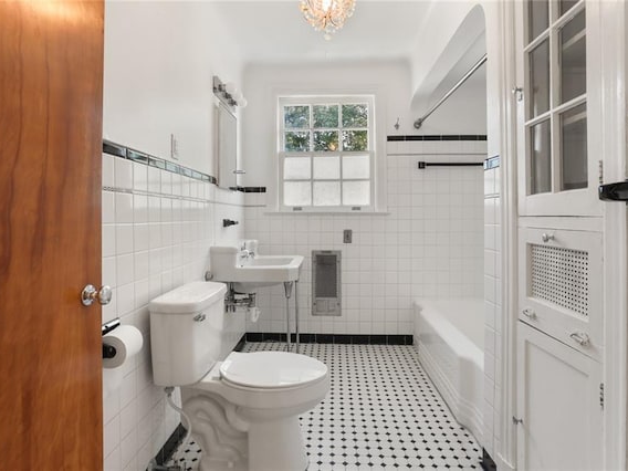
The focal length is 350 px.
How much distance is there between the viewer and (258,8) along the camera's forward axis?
7.57ft

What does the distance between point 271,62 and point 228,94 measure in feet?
2.58

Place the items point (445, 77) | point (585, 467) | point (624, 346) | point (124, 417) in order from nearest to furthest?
point (624, 346) → point (585, 467) → point (124, 417) → point (445, 77)

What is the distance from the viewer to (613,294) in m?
0.84

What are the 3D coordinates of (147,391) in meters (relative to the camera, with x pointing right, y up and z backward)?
(-0.69, -0.65, -1.48)

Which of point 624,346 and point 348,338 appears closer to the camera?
point 624,346

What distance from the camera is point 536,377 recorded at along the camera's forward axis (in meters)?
1.20

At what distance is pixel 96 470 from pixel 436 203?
2.83 metres

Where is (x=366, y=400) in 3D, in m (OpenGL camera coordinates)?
(0.32, -1.00, -2.10)

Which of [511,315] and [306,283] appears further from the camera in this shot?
[306,283]

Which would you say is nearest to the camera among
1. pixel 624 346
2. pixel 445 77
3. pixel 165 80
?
pixel 624 346

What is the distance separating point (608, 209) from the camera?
2.81ft

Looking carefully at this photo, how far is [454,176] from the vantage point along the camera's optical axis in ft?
9.96

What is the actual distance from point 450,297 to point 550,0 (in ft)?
7.76

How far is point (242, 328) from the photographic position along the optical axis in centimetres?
304

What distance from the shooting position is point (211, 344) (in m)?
1.57

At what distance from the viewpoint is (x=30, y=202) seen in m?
0.71

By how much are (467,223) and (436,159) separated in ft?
2.07

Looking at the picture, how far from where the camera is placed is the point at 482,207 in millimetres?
3024

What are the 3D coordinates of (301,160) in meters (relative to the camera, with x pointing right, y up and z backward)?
(-0.11, 0.68, -3.18)

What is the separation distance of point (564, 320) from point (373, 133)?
240 cm

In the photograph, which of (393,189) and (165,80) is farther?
(393,189)

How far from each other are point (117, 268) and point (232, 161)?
1631 mm
